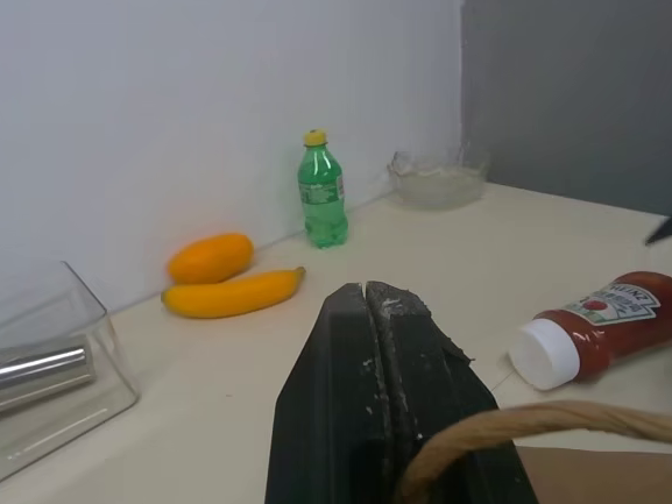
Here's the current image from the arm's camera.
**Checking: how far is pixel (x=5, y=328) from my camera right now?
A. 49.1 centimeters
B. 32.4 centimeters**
A

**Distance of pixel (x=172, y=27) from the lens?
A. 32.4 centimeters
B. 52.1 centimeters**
B

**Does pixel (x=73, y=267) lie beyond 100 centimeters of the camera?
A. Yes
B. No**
B

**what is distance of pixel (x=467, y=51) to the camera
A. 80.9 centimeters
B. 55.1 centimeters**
A

